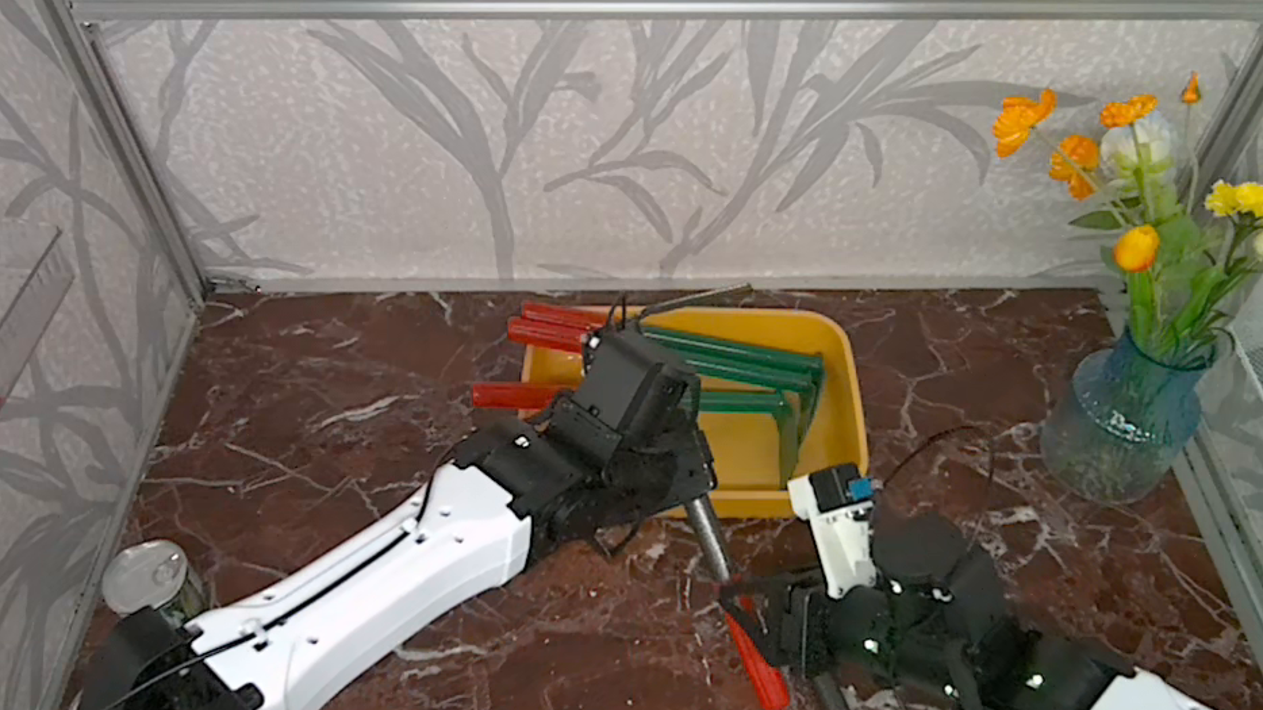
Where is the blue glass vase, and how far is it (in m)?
(1139, 391), 0.932 m
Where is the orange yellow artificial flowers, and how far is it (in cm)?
(1177, 254), 89.1 cm
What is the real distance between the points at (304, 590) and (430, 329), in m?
0.730
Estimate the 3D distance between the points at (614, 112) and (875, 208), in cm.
34.1
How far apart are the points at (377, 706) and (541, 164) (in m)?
0.607
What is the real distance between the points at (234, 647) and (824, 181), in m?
0.893
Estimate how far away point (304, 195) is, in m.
1.170
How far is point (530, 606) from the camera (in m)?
0.965
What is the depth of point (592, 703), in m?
0.901
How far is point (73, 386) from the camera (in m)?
1.022
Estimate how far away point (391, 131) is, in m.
1.105
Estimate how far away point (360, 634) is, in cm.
49.0
